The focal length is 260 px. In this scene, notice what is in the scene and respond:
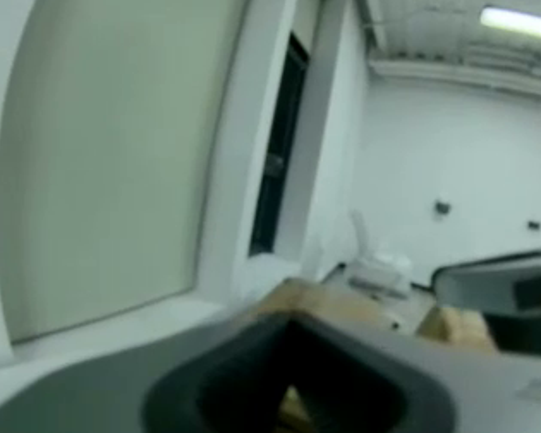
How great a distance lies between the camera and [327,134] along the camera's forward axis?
1763mm

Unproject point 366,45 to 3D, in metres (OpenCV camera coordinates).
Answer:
(1.052, -1.872, 2.367)

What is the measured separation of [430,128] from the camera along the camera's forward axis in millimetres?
2582

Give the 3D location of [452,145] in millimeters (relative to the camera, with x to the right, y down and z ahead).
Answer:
(2078, -773, 2486)

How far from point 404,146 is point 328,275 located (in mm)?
1766

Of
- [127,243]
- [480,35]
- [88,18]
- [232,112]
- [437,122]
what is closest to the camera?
[88,18]

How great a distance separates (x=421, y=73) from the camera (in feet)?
7.680

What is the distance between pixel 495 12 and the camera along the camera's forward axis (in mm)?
1151

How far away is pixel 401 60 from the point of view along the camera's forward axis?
2.305 m

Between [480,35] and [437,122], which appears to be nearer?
[480,35]

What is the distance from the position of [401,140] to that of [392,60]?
921 millimetres

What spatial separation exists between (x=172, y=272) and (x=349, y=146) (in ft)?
6.781

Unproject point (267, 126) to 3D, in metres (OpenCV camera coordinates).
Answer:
(-0.017, -0.381, 1.053)

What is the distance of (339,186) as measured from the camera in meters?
2.398

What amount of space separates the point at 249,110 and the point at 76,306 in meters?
0.952

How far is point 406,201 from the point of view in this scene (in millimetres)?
2782

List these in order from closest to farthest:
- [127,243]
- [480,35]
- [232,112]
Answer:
1. [127,243]
2. [232,112]
3. [480,35]

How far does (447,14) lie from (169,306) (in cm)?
313.7

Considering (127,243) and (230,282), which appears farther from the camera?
(230,282)

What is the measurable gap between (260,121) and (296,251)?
111.3cm

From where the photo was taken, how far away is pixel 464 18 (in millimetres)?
1635

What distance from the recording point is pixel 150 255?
0.956 meters

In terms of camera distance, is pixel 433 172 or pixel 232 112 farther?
pixel 433 172
